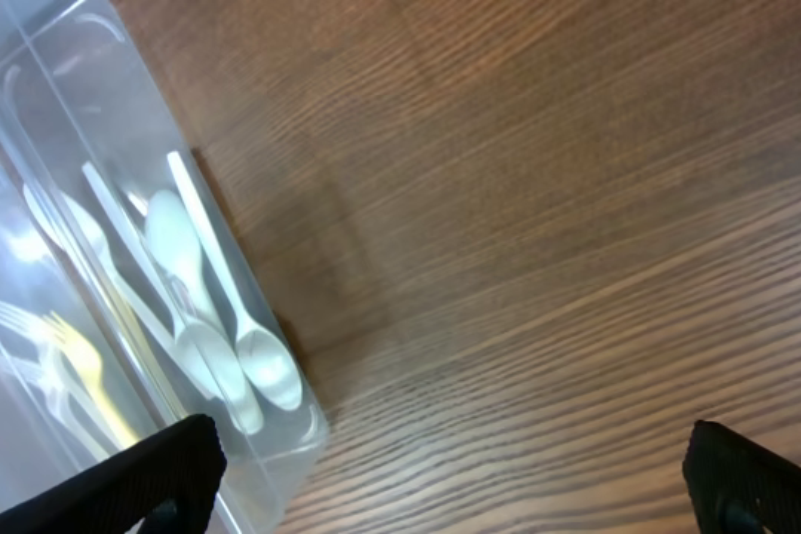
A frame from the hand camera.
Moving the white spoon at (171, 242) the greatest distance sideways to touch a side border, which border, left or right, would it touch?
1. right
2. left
1.
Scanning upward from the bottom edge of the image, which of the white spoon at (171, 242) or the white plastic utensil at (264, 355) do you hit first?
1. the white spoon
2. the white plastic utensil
2.
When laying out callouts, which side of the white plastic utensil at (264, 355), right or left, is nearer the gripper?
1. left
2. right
2.
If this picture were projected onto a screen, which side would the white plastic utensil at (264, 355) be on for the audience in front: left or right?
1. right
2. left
2.
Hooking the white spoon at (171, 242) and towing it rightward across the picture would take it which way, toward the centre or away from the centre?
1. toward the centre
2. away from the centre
1.
